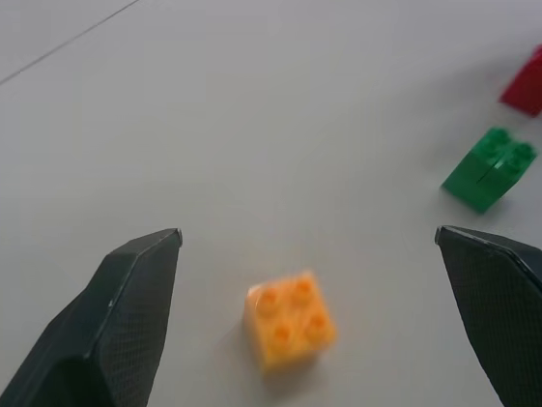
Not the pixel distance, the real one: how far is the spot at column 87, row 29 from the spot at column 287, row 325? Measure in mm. 279 mm
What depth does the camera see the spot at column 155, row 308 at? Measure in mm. 79 mm
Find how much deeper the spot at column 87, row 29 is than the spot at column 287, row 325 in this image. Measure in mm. 145 mm
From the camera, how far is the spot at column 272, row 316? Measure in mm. 153 mm
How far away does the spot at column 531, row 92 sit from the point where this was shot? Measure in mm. 277 mm
